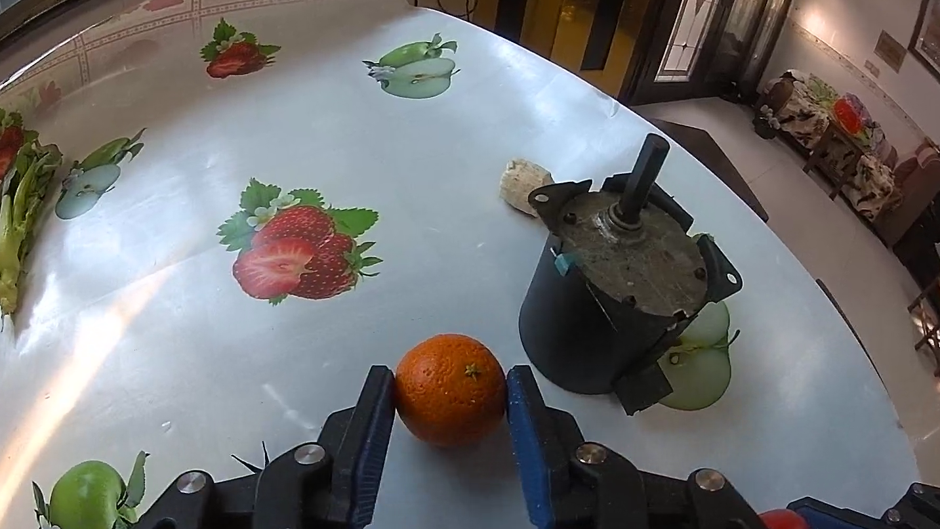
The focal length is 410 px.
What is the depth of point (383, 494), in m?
0.116
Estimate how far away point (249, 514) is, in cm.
6.3
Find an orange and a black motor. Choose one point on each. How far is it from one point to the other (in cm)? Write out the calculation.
Orange: at (451, 391), depth ≈ 11.0 cm
Black motor: at (620, 302), depth ≈ 10.3 cm
Gap across the image ≈ 5.2 cm
Depth gap = 11.0 − 10.3 = 0.7 cm
Total distance = √(gap across the image² + depth gap²) = √(5.2² + 0.7²) = 5.2 cm
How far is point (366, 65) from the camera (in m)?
0.303
